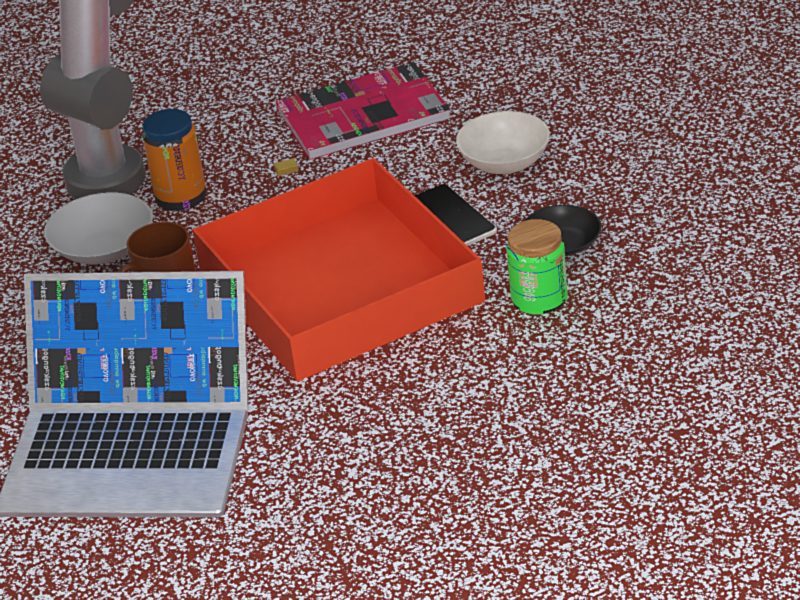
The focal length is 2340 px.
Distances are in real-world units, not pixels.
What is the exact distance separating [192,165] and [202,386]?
484 mm

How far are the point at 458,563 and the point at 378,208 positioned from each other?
2.552 feet

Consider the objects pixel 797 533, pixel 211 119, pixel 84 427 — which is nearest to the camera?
pixel 797 533

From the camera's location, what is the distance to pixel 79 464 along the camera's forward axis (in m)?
3.10

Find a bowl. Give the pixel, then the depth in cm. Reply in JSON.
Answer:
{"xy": [96, 227], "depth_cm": 354.5}

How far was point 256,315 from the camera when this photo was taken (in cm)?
327.0

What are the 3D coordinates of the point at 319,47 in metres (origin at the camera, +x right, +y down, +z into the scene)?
(-0.134, -0.421, 3.908)

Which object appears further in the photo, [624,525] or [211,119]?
[211,119]

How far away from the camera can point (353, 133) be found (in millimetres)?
3659

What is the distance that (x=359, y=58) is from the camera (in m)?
3.87

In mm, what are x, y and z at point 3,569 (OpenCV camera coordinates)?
(-504, 342, 2975)

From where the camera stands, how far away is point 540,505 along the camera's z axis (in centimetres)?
297.0

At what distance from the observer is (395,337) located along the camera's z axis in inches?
128.53

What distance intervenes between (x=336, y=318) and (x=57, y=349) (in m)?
0.38

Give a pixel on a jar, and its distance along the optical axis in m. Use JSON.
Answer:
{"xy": [174, 160], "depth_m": 3.505}

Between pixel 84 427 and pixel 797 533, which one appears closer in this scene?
pixel 797 533

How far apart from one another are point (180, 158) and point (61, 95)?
0.669 ft

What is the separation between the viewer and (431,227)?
133.18 inches

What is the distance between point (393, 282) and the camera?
3367mm
